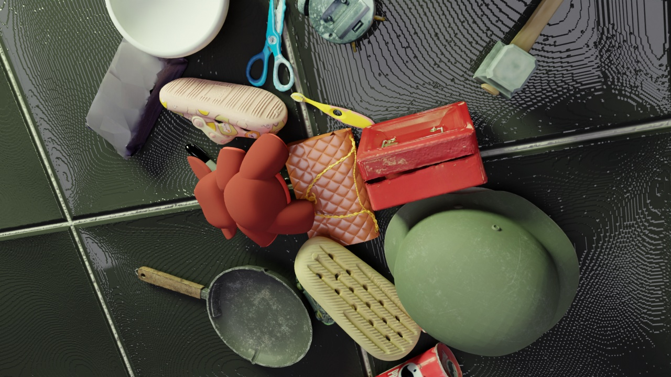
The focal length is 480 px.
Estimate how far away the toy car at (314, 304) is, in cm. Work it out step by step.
Opposite edges: (295, 280), (333, 323)
Real size ≈ 9.8 cm
Apparent size = √((333 - 295)² + (323 - 280)²) = 57 px
Distance from the camera = focal length · real size / apparent size = 480 · 9.8 / 57 = 82.5 cm
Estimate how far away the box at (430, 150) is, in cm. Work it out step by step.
Opposite edges: (359, 170), (477, 140)
Real size ≈ 16.7 cm
Apparent size = √((477 - 359)² + (170 - 140)²) = 122 px
Distance from the camera = focal length · real size / apparent size = 480 · 16.7 / 122 = 65.7 cm
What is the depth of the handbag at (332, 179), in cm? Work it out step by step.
Opposite edges: (316, 135), (346, 245)
Real size ≈ 17.4 cm
Apparent size = √((346 - 316)² + (245 - 135)²) = 114 px
Distance from the camera = focal length · real size / apparent size = 480 · 17.4 / 114 = 73.3 cm
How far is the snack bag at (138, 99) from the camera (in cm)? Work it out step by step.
Opposite edges: (180, 58), (125, 158)
Real size ≈ 18.1 cm
Apparent size = √((180 - 125)² + (158 - 58)²) = 114 px
Distance from the camera = focal length · real size / apparent size = 480 · 18.1 / 114 = 76.2 cm
